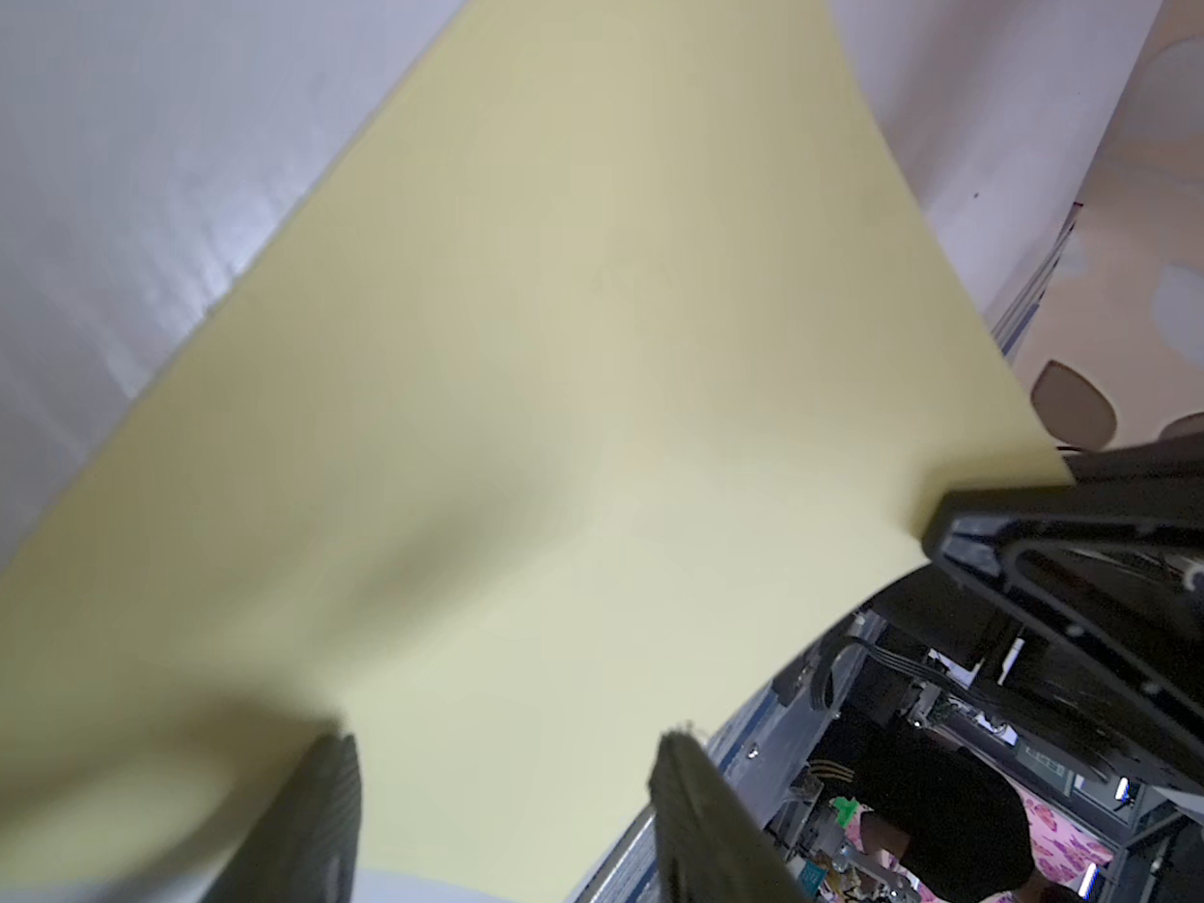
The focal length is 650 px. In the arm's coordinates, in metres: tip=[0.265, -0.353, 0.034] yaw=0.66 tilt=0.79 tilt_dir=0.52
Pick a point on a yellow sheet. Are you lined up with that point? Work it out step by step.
Yellow sheet: at (442, 435)
Where the gripper would land if lowered vertically: (434, 691)
Offset right in the image: about 0.003 m
Offset up in the image: about 0.047 m
Image right, in the arm's axes = (cos(yaw), sin(yaw)) = (cos(0.66), sin(0.66)) = (0.790, 0.613)
Image up, in the arm's axes = (-sin(yaw), cos(yaw)) = (-0.613, 0.790)
Move = offset right * image right + offset up * image up = 0.003 * (0.790, 0.613) + 0.047 * (-0.613, 0.790) = (-0.026, 0.039) m
New position = tip + move = (0.265, -0.353) + (-0.026, 0.039) = (0.239, -0.314) m
Distance to move = sqrt((-0.026)^2 + 0.039^2) = 0.047 m
Lined up (within 0.02 m)? 0.047 >= 0.02, so no
